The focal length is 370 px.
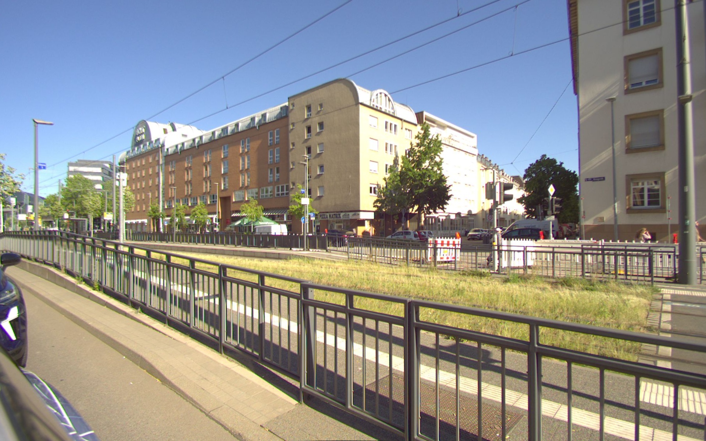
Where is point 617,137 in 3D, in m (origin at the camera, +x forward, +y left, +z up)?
(20.03, -14.73, 4.32)

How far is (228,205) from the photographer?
6582 cm

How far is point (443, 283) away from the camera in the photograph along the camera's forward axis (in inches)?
391

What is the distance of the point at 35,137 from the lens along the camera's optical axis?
1241 centimetres

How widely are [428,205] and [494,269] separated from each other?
98.4 feet

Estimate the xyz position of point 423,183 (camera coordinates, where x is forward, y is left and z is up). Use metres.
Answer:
(42.10, -8.76, 4.01)

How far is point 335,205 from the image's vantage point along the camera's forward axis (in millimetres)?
45414

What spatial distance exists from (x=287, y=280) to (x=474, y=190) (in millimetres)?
65676

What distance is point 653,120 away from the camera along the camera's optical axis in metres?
19.2

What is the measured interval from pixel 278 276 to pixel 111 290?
5.71 m

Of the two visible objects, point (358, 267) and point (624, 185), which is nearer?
point (358, 267)

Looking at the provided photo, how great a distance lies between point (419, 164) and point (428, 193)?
11.8ft

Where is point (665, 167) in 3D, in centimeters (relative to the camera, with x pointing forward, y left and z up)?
(1868, -1619, 257)

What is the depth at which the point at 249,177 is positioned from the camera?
59162 millimetres

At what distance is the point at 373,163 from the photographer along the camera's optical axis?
4516 centimetres

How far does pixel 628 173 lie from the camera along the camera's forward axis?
19.7 meters

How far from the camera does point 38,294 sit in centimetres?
760

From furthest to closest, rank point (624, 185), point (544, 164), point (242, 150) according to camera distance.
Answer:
point (242, 150) → point (544, 164) → point (624, 185)

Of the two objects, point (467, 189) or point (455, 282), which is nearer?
point (455, 282)

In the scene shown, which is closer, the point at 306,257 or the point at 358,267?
the point at 358,267

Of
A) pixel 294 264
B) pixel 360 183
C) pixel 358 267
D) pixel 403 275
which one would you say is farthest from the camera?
pixel 360 183

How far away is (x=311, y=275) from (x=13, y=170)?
77.9 feet

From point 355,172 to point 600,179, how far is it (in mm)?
26512
